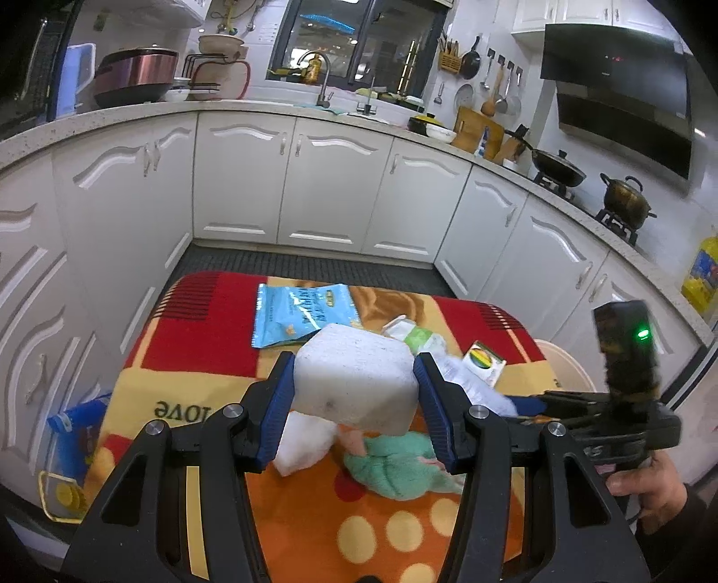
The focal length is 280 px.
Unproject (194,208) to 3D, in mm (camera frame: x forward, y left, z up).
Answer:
(1147, 790, 420)

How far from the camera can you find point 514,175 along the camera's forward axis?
0.96 m

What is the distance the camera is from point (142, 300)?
713 millimetres

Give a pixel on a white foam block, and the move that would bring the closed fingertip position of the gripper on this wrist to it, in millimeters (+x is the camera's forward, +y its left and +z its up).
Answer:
[355, 377], offset (-22, 0, 1)

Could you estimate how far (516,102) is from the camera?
124.4 cm

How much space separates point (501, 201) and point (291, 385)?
127.3 centimetres

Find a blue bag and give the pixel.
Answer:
(74, 431)

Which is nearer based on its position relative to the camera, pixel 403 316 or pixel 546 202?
pixel 403 316

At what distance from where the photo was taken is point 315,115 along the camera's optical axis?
3.247ft

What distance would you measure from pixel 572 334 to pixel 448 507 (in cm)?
84.0

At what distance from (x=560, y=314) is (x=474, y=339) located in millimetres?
669

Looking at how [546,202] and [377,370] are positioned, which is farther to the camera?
[546,202]

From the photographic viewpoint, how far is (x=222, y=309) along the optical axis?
31.1cm

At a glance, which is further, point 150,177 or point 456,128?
point 456,128

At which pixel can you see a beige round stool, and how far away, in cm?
[570,368], 51.3 cm

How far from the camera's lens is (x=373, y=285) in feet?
4.51

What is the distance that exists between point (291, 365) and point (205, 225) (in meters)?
1.38

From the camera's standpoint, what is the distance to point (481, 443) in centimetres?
6.0

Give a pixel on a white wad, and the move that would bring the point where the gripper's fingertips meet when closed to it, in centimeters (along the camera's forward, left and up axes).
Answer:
(301, 442), offset (5.1, 4.0, -7.6)

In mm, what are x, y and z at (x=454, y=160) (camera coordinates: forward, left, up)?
(1237, -507, 684)

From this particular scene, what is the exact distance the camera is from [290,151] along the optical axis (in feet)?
3.58

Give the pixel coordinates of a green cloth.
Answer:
[395,467]
